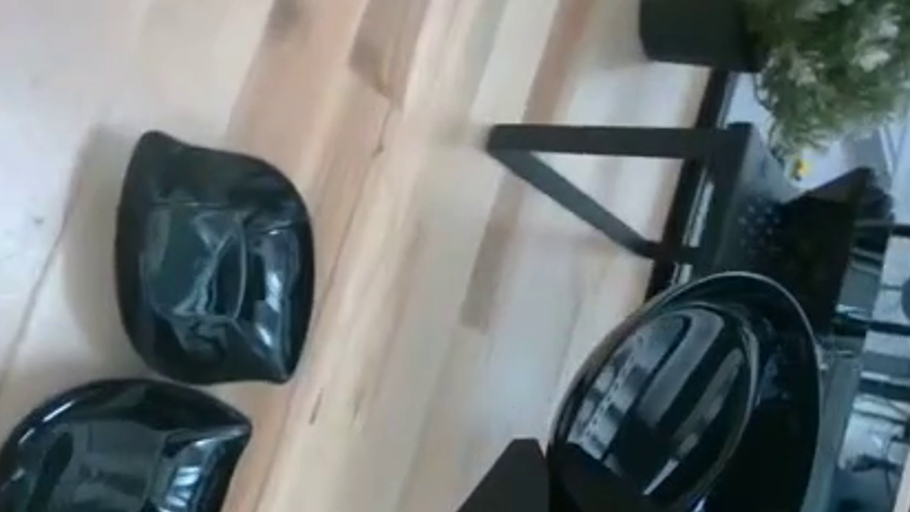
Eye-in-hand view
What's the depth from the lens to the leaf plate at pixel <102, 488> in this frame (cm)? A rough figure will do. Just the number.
25
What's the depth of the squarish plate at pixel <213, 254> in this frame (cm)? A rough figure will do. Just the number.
27
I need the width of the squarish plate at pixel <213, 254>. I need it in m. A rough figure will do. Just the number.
0.08
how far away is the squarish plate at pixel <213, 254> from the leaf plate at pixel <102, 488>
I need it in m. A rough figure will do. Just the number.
0.09
